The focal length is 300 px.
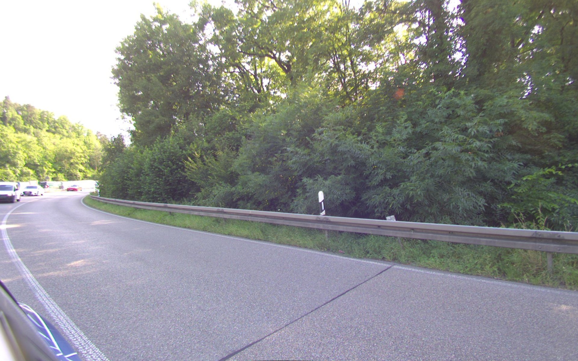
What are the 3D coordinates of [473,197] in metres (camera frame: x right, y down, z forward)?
(4.11, 0.39, 6.55)

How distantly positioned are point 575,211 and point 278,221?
665 centimetres

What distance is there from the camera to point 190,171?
1596 centimetres

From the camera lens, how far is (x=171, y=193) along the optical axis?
56.7 feet

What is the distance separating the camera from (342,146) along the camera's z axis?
771cm

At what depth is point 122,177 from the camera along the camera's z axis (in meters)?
22.5

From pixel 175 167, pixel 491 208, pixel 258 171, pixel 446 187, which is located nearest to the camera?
pixel 446 187

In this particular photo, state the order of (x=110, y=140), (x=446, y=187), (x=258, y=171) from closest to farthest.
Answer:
(x=446, y=187), (x=258, y=171), (x=110, y=140)

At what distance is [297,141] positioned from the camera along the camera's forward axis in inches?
418

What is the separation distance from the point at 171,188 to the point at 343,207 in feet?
40.0

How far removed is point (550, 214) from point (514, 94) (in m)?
3.03

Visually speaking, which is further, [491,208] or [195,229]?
[195,229]

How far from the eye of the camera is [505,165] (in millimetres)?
7091

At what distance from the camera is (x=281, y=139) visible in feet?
35.8

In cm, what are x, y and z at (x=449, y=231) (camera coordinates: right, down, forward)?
(293, 90, 534)

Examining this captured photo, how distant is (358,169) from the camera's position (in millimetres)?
7935

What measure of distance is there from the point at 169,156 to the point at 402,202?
14122 mm

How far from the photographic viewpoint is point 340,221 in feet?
21.9

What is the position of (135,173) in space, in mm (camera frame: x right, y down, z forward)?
(-9840, -395, 19859)

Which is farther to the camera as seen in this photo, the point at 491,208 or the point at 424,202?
the point at 491,208

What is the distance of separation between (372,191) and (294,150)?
258 cm

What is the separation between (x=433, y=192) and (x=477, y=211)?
1.72 m

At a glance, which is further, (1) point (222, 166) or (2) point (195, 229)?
(1) point (222, 166)
